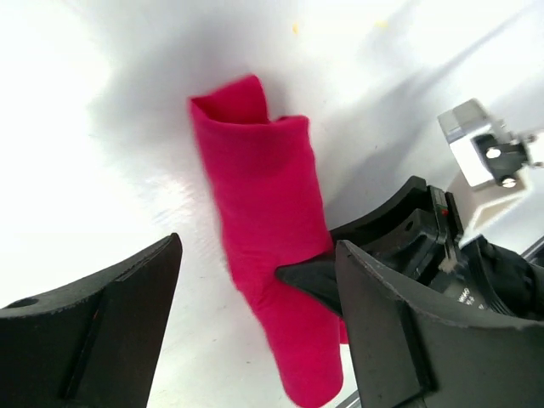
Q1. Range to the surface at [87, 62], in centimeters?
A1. 18.6cm

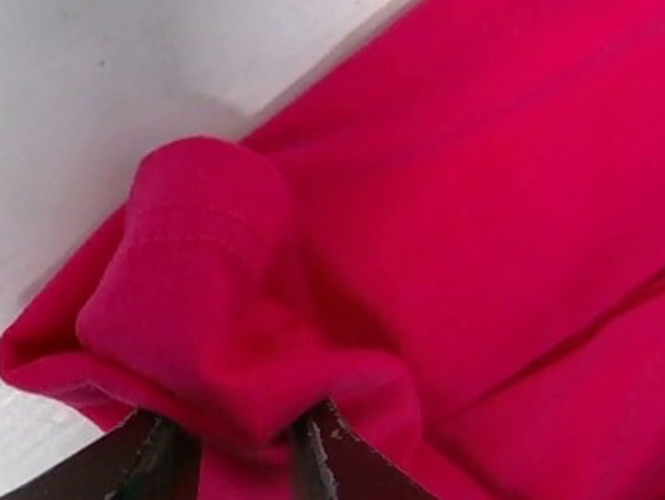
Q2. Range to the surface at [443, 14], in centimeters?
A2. 14.2cm

